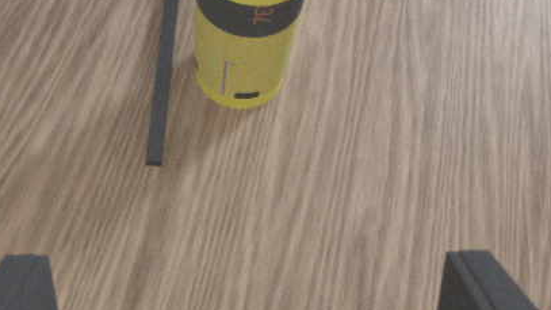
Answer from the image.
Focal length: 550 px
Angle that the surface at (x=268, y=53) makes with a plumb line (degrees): 0 degrees
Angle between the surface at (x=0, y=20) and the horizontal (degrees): 0 degrees
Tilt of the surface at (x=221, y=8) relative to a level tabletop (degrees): 90 degrees
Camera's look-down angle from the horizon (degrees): 64 degrees
